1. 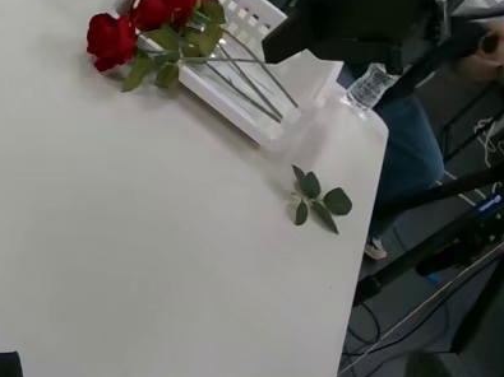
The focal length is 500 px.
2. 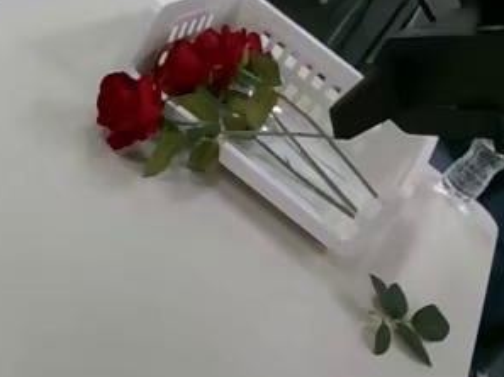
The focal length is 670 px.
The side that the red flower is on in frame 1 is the left.
